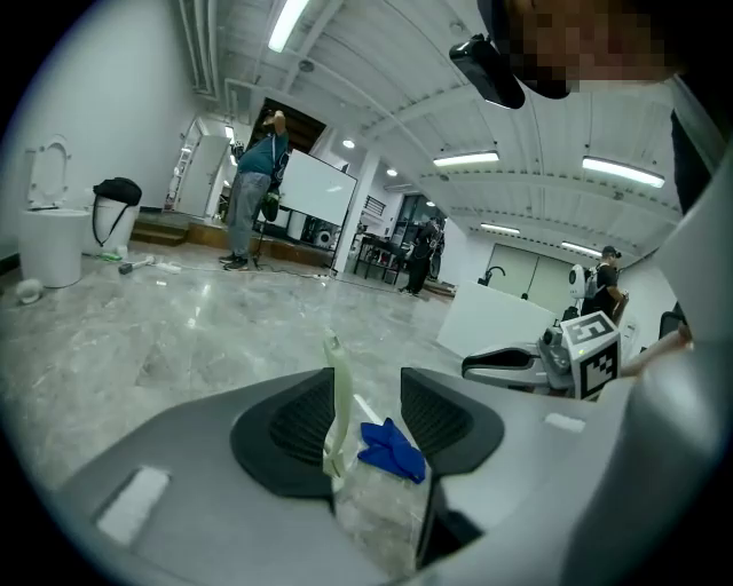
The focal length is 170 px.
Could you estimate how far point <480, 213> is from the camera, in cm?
432.7
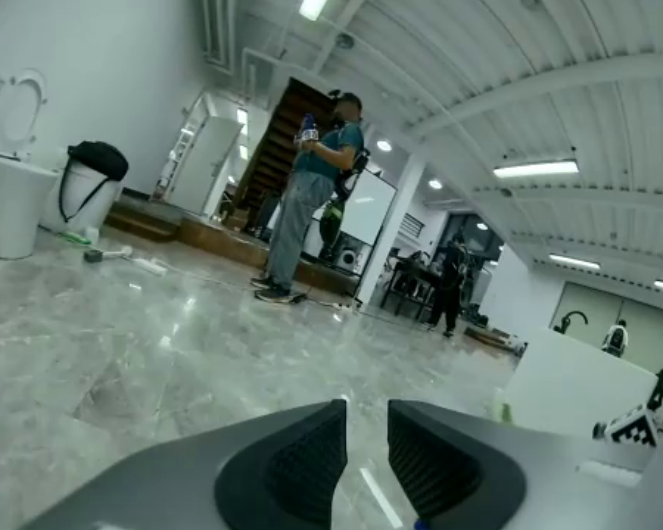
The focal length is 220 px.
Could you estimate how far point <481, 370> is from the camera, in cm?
168.3
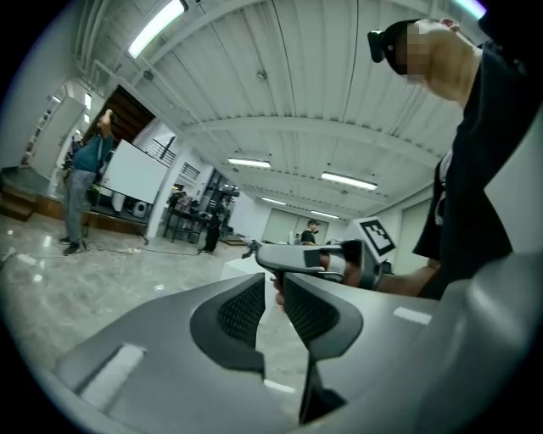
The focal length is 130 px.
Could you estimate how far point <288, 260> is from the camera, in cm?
13.1
